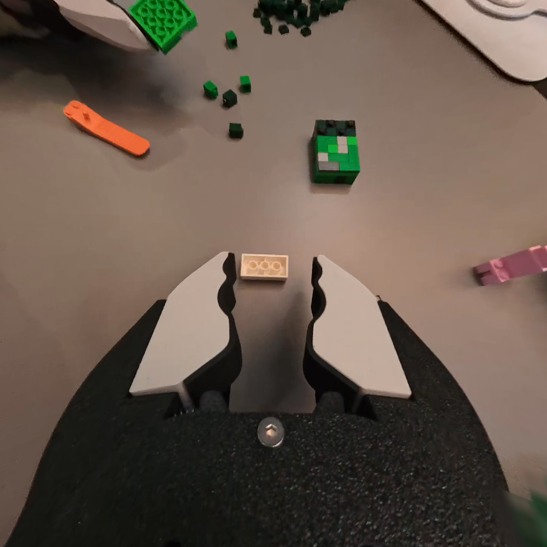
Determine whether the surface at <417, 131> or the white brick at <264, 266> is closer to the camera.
The white brick at <264, 266>
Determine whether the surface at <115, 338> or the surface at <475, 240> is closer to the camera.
The surface at <115, 338>
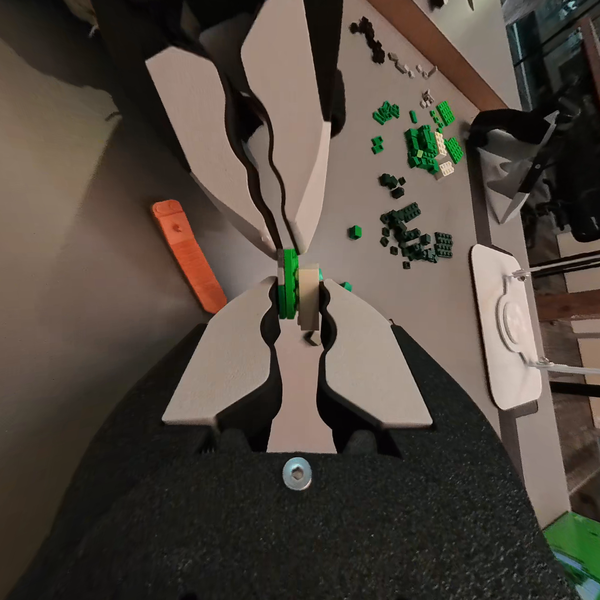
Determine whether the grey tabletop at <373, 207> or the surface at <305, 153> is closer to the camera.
The surface at <305, 153>
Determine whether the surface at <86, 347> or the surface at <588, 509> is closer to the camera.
The surface at <86, 347>
